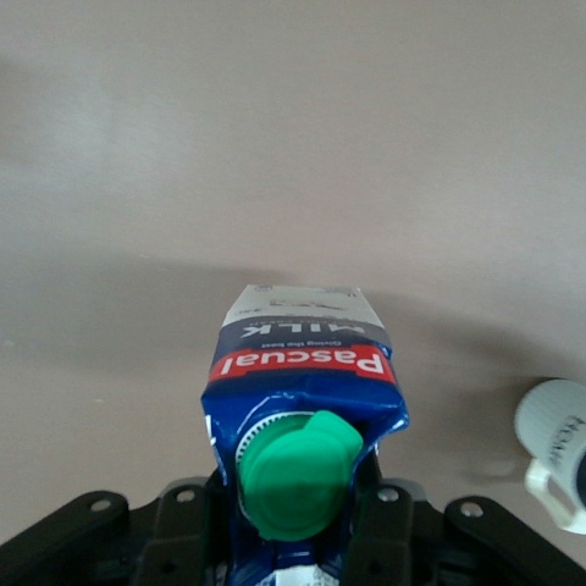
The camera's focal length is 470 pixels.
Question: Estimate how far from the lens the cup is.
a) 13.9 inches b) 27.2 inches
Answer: a

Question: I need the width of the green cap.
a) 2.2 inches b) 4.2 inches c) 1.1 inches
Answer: c

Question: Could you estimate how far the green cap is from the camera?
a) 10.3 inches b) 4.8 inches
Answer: b

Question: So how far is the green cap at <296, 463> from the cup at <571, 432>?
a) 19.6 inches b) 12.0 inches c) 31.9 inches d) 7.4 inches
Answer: b

